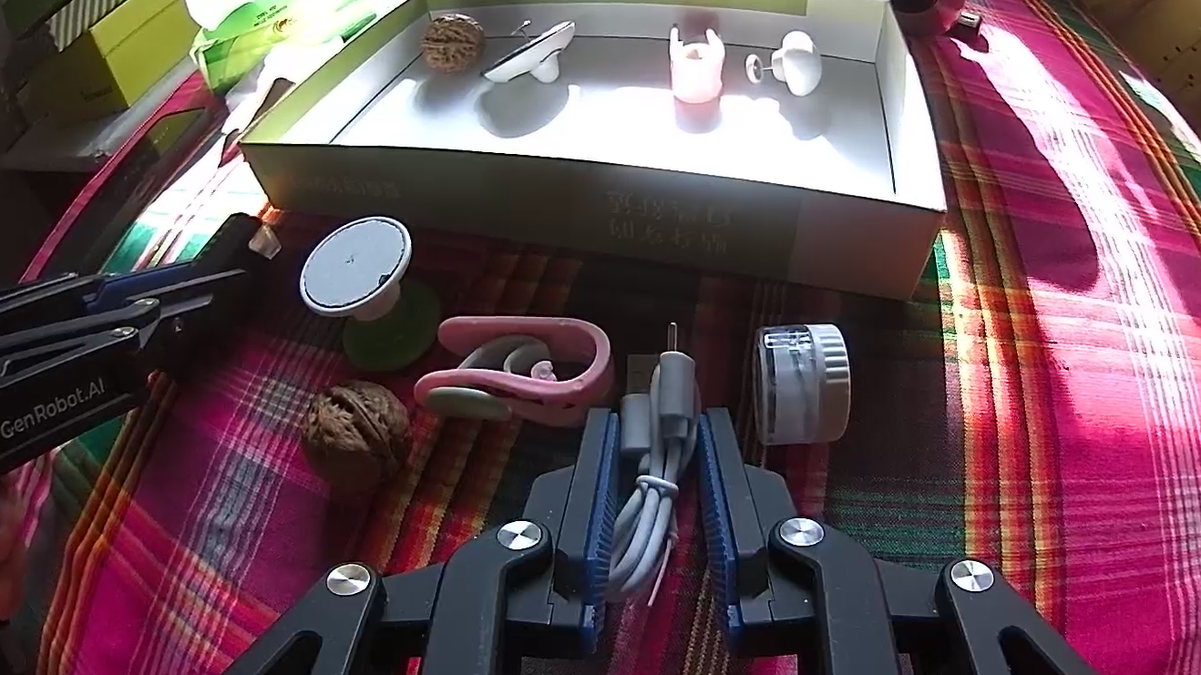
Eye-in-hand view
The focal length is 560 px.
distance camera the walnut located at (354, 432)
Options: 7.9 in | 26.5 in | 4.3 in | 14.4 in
4.3 in

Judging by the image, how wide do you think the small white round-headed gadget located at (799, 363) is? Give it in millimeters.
20 mm

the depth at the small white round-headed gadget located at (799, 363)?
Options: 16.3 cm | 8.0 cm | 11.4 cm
11.4 cm

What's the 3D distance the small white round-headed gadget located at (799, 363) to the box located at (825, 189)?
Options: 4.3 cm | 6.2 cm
4.3 cm

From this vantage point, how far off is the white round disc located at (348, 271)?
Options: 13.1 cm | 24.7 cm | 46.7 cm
13.1 cm

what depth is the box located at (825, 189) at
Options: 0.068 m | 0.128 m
0.128 m

